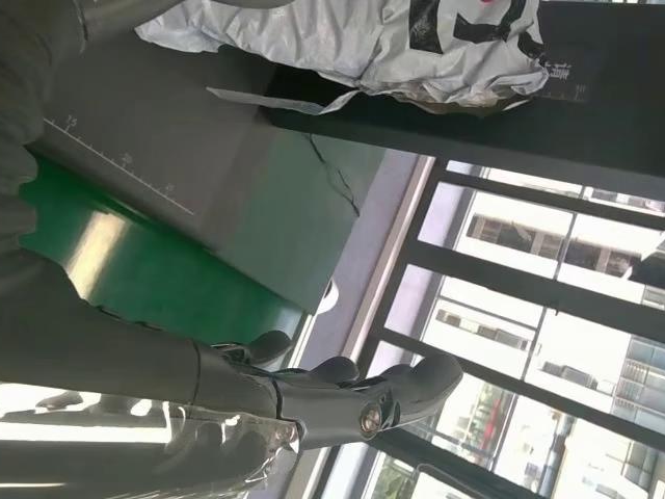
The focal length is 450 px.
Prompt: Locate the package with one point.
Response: (392,43)

